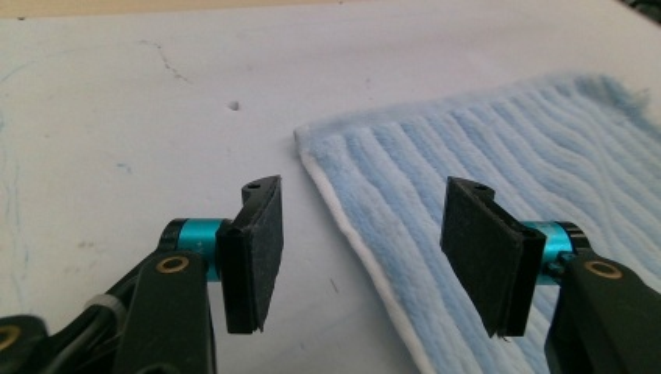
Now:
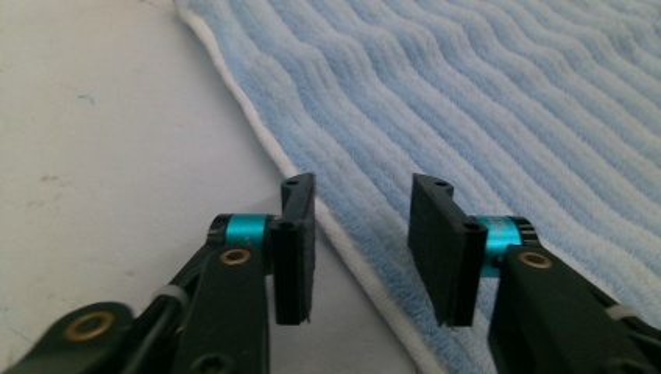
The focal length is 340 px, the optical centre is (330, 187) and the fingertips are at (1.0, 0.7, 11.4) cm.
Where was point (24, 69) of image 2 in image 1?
[68, 135]
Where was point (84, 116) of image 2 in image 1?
[120, 184]
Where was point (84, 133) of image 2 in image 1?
[121, 201]
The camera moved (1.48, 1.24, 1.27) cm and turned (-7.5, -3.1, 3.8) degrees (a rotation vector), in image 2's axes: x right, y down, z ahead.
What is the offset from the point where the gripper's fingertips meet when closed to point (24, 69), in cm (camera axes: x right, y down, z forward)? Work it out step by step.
In image 1: (68, 135)
Lens distortion: small
Without the rotation = (68, 135) rotated by (7.5, 3.1, -3.8) degrees = (86, 108)
Parallax in x = 86 - 24 = 62 px
Pixels from centre = 86 - 330 = -244 px
Depth = (focal length * move right - pixels from centre * move ahead) / parallax = (340 * 1.48 - (-244) * 1.27) / 62 = (503.2 - (-309.88)) / 62 = 813.08 / 62 = 13.1 cm
Right of the camera = (x - centre x) * depth / focal length = (24 - 330) * 13.1 / 340 = -11.8 cm
Down from the camera = (y - centre y) * depth / focal length = (69 - 187) * 13.1 / 340 = -4.5 cm
Offset = (right, down, depth) - fingertips = (-11.8, -4.5, 13.1) - (1.0, 0.7, 11.4) = (-12.8, -5.2, 1.7) cm
Between the fingers? no
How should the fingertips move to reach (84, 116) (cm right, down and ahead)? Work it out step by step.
In image 1: (120, 184)
Lens distortion: small
Without the rotation = (120, 184) rotated by (7.5, 3.1, -3.8) degrees = (142, 153)
Parallax in x = 142 - 84 = 58 px
Pixels from centre = 142 - 330 = -188 px
Depth = (focal length * move right - pixels from centre * move ahead) / parallax = (340 * 1.48 - (-188) * 1.27) / 58 = (503.2 - (-238.76)) / 58 = 741.96 / 58 = 12.8 cm
Right of the camera = (x - centre x) * depth / focal length = (84 - 330) * 12.8 / 340 = -9.3 cm
Down from the camera = (y - centre y) * depth / focal length = (116 - 187) * 12.8 / 340 = -2.7 cm
Offset = (right, down, depth) - fingertips = (-9.3, -2.7, 12.8) - (1.0, 0.7, 11.4) = (-10.3, -3.4, 1.4) cm
Between the fingers? no
